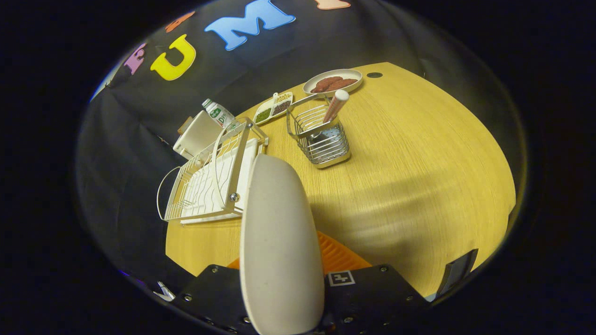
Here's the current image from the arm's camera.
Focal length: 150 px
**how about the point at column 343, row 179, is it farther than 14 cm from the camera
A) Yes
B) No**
A

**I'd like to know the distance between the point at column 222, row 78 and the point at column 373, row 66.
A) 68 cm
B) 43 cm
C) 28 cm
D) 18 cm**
A

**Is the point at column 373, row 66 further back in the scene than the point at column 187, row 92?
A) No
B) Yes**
A

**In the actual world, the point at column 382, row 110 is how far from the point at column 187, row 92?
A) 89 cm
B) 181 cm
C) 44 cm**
A

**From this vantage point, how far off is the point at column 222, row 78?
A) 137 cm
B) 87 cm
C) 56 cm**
C

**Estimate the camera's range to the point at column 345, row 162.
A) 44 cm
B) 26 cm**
B

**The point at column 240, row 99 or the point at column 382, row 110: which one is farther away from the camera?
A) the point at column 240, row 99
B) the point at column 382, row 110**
A

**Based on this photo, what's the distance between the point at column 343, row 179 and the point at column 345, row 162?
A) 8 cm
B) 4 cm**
B

